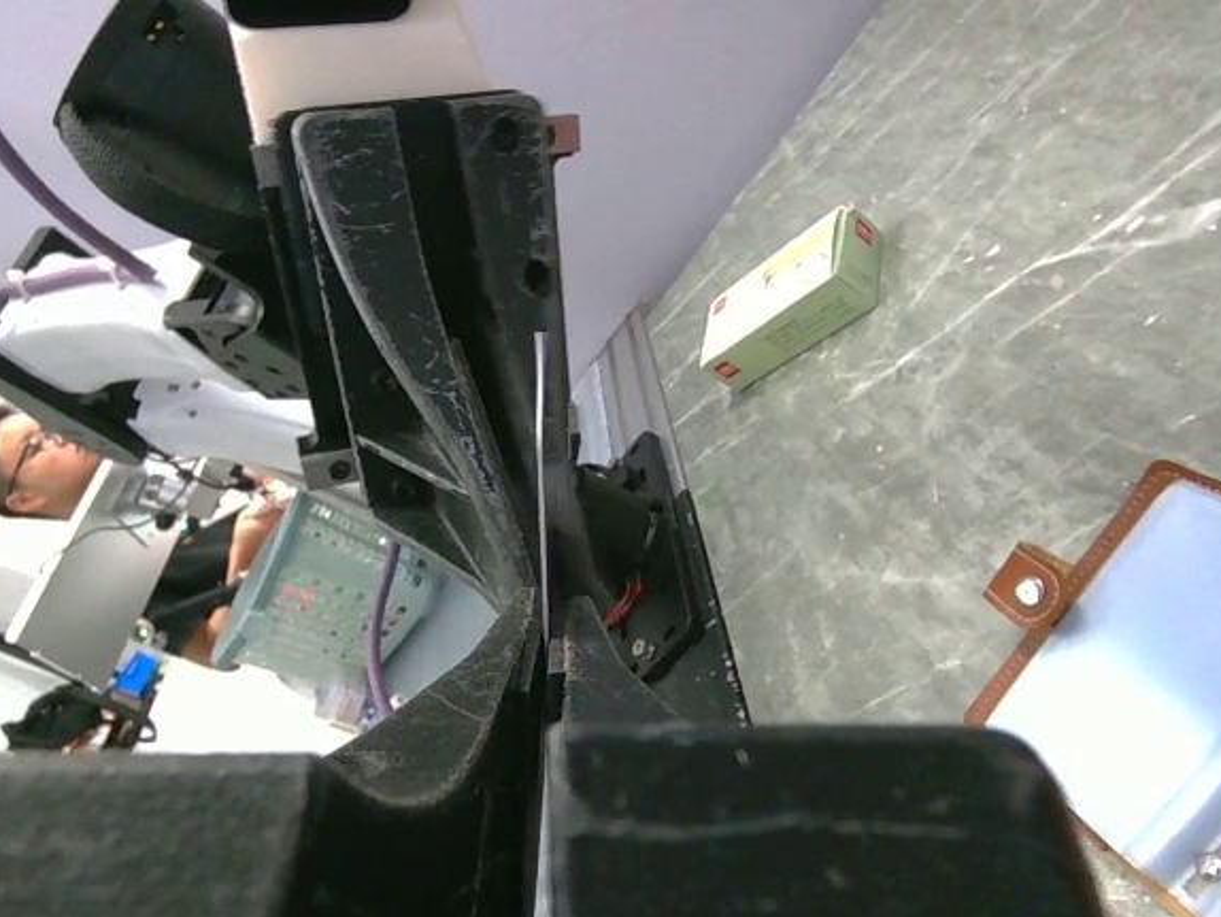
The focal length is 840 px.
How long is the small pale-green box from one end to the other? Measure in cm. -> Approx. 12.2 cm
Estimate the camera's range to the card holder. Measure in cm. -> Approx. 23.7 cm
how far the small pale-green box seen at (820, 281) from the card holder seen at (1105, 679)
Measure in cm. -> Approx. 25.9 cm
